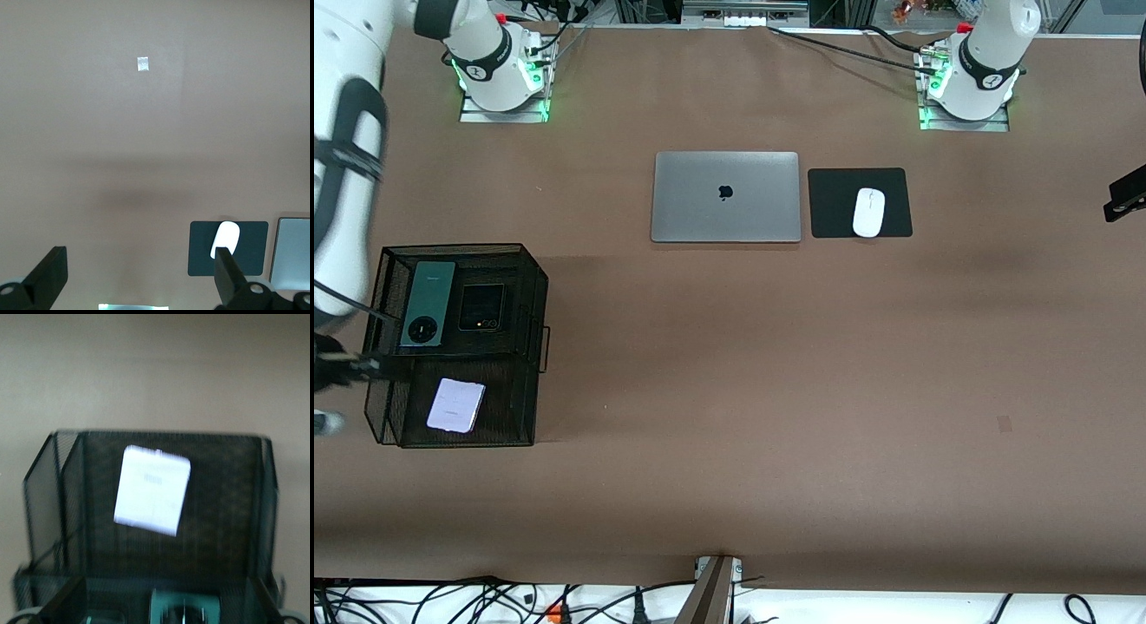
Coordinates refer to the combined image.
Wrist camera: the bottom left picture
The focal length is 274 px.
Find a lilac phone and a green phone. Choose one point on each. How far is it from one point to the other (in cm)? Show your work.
Lilac phone: at (152, 490), depth: about 33.3 cm
Green phone: at (183, 617), depth: about 26.6 cm
Offset across the image: about 12.9 cm
Depth offset = 33.3 - 26.6 = 6.7 cm
Distance = sqrt(offset across the image^2 + depth offset^2) = sqrt(12.9^2 + 6.7^2) = 14.5 cm
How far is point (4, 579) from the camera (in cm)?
42.8
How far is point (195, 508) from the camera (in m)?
0.384
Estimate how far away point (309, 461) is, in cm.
36.7
